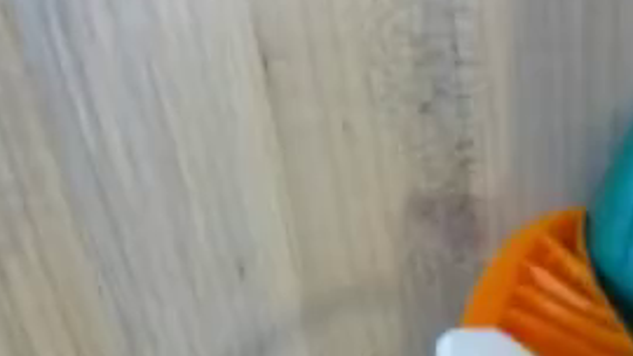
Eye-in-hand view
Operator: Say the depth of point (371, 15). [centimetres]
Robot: It's 17.7 cm away.
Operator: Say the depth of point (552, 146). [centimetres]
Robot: It's 18.2 cm away.
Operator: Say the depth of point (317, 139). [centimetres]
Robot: It's 19.2 cm away.
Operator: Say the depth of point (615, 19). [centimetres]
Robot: It's 17.2 cm away.
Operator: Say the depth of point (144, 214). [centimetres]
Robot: It's 20.2 cm away.
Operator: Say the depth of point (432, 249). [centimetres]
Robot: It's 19.3 cm away.
